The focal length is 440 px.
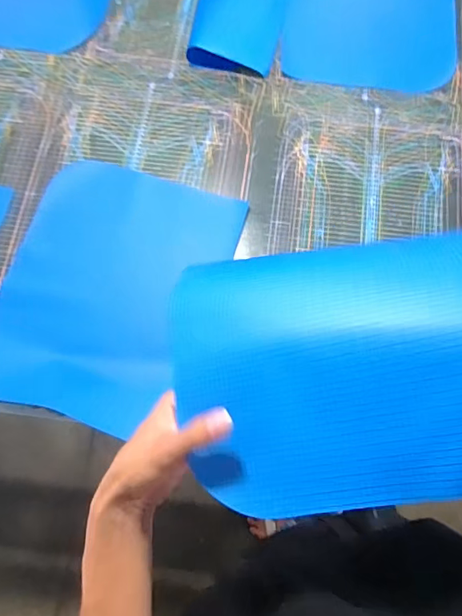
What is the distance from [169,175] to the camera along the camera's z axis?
85.6cm

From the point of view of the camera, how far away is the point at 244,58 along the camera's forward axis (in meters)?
0.897

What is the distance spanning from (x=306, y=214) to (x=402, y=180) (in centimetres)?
20.4

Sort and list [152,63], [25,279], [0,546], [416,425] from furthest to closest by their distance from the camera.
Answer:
[0,546] → [152,63] → [25,279] → [416,425]

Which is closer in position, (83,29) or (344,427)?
(344,427)

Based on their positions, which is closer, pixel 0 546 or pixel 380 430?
pixel 380 430

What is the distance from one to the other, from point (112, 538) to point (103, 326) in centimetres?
44.1

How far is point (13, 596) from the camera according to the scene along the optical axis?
1417 millimetres

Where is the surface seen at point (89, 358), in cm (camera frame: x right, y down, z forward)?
(-22.8, 8.1, 75.2)

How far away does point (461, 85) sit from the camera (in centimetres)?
88.4

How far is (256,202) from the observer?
2.729ft

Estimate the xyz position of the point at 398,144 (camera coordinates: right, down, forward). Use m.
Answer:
(0.334, -0.327, 0.850)

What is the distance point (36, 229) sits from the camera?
84.8cm

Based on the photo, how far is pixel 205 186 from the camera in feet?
2.778

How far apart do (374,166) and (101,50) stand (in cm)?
62.4

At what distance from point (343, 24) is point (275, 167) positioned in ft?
1.440

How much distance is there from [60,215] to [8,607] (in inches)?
49.18

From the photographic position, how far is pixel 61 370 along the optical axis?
743 millimetres

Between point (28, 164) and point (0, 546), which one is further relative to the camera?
point (0, 546)

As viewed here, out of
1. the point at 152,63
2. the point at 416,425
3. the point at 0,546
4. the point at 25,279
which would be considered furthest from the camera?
the point at 0,546

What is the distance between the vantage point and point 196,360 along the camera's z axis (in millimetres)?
398

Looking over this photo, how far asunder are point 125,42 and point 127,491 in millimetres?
934

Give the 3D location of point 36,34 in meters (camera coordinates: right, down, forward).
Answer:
(-0.425, -0.605, 0.996)
